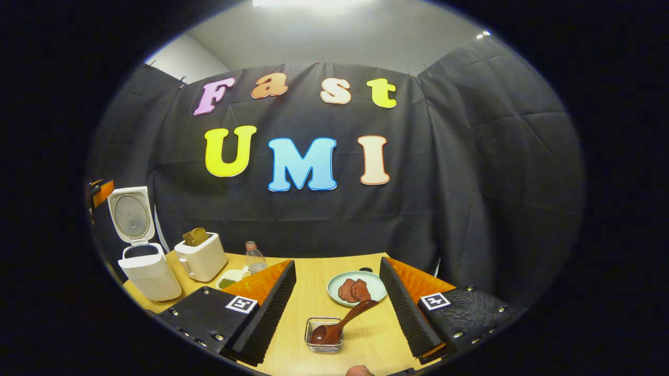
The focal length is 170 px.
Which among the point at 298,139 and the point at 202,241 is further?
the point at 298,139

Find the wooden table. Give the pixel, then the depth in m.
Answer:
[313,292], 0.455 m

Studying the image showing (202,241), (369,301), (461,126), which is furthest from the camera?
(461,126)

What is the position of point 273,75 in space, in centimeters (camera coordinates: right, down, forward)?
(-39.0, -81.2, 74.7)

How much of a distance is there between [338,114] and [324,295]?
926 mm

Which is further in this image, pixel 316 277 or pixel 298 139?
pixel 298 139

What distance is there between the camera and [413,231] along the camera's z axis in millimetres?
814

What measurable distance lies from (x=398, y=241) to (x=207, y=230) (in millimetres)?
1115

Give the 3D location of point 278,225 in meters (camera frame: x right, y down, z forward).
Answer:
(-0.290, 0.201, 0.805)

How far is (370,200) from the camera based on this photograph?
83.9 cm

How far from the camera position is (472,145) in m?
0.57

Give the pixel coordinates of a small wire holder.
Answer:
(324, 342)

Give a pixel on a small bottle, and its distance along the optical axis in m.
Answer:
(254, 258), 0.405 m

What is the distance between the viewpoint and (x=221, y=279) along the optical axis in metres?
0.43

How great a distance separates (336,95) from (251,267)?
0.99 m

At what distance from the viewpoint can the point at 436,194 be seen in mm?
781

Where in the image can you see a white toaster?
(201, 258)

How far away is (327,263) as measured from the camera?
0.66 meters

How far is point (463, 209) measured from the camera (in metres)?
0.62

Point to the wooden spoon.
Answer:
[342,322]

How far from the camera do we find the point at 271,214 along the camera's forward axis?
0.80 meters

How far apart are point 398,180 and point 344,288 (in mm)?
644

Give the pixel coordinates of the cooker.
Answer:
(149,271)
